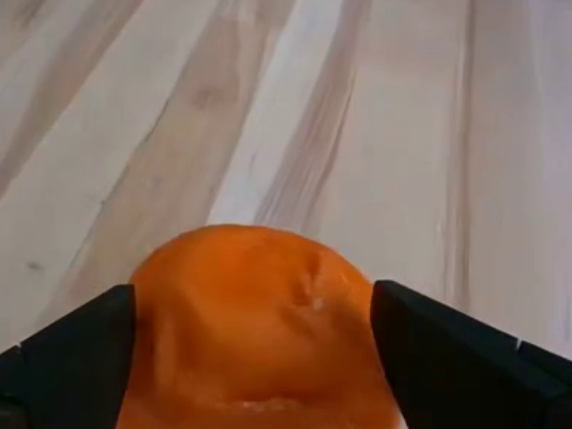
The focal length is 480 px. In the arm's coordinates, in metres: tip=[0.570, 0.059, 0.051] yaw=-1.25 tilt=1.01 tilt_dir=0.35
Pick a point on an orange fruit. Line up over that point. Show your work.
Orange fruit: pixel (258, 415)
Going straight down, the gripper lands at: (265, 310)
Error right in the picture ≈ -0.002 m
Error up in the picture ≈ -0.022 m
Picture right, in the arm's axes = (cos(yaw), sin(yaw)) = (cos(-1.25), sin(-1.25)) = (0.315, -0.949)
Picture up, in the arm's axes = (-sin(yaw), cos(yaw)) = (0.949, 0.315)
Move = error right * picture right + error up * picture up = -0.002 * (0.315, -0.949) + (-0.022) * (0.949, 0.315) = (-0.022, -0.005) m
Goal = tip + move = (0.570, 0.059) + (-0.022, -0.005) = (0.548, 0.054) m
Distance to move = sqrt((-0.022)^2 + (-0.005)^2) = 0.023 m
Lined up before the move (within 0.02 m)? 0.023 >= 0.02, so no
